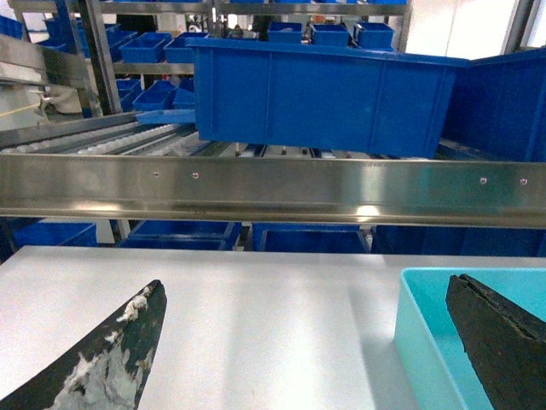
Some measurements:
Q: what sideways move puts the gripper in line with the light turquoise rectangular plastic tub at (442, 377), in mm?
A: From here, 126 millimetres right.
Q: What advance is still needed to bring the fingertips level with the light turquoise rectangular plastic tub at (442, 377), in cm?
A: 9.5 centimetres in the pointing direction.
